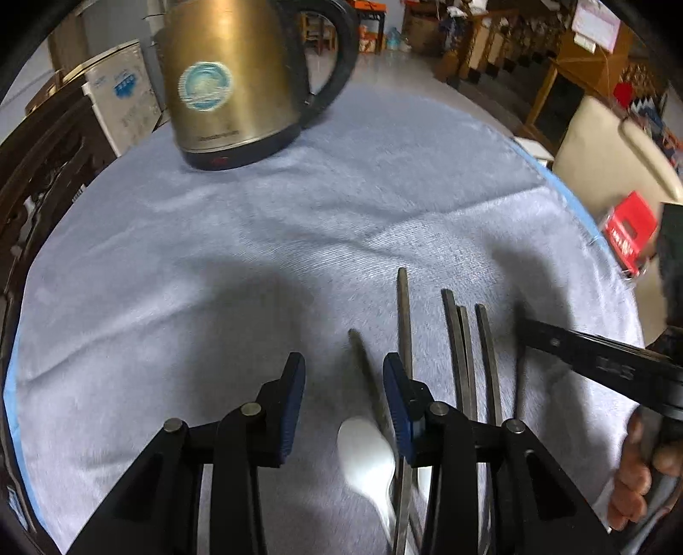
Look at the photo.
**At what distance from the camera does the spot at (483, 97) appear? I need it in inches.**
~66.2 inches

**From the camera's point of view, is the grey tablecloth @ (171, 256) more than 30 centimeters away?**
nope

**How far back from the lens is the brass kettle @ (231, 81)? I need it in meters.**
~0.156 meters

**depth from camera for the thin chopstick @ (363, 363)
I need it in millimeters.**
~157 millimeters

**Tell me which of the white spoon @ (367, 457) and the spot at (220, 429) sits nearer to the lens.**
the spot at (220, 429)

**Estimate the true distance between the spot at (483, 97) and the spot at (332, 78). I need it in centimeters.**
~258.3 centimeters

